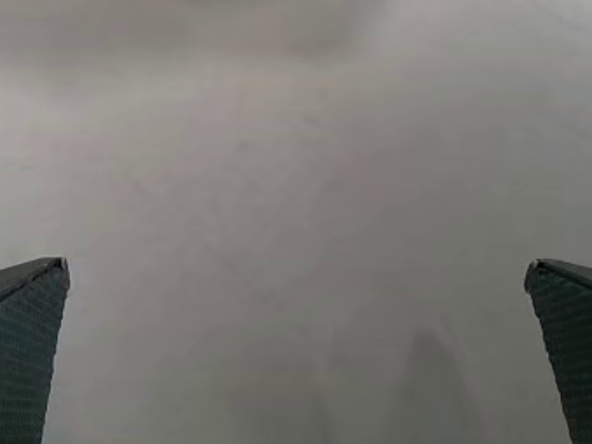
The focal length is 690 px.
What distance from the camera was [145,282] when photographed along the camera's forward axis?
11.9cm

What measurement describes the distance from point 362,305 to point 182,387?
3.3 centimetres

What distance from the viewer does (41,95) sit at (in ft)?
0.46

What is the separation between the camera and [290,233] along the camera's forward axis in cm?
12.7

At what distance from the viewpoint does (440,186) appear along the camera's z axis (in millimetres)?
134

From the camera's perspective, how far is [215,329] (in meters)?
0.11

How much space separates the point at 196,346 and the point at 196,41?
0.239 feet

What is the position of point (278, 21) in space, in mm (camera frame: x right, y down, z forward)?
(-4, -45, 157)

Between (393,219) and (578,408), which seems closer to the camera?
(578,408)

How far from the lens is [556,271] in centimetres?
9.6

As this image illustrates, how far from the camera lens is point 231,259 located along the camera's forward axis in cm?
12.3

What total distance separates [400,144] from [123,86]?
5.9 centimetres

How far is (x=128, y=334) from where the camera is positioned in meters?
0.11

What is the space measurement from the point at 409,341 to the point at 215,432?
3.5cm

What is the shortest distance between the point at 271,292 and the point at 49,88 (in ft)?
0.22

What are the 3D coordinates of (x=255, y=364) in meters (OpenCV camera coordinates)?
(-0.007, 0.023, 0.111)

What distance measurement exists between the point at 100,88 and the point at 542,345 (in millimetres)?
98

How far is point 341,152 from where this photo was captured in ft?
0.45

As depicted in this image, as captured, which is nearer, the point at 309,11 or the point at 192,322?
the point at 192,322

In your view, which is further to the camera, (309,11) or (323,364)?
(309,11)

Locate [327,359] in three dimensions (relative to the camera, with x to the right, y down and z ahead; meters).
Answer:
(0.005, 0.022, 0.113)
